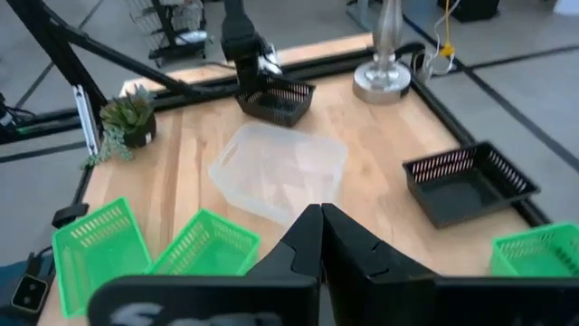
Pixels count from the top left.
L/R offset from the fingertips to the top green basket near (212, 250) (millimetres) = 132 left
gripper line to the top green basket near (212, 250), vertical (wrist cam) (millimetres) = 229 down
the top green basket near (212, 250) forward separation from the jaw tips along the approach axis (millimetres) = 283
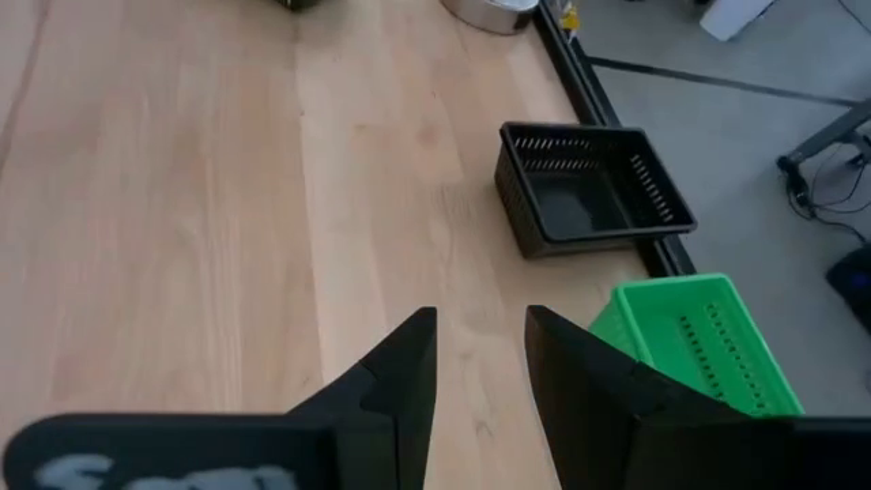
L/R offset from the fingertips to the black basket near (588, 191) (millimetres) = 136 right
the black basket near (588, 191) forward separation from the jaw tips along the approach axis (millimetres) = 323
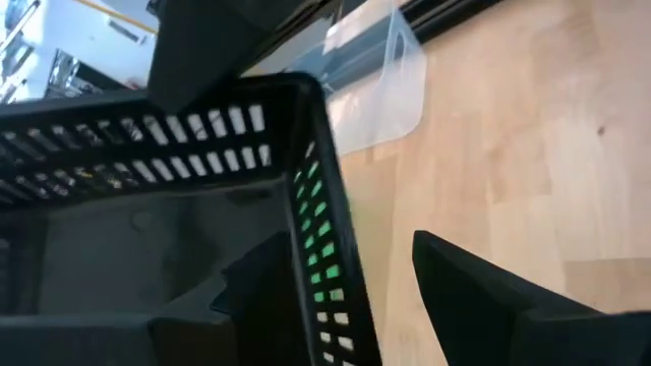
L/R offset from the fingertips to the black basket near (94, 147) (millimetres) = 109 left
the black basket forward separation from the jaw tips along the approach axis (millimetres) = 38
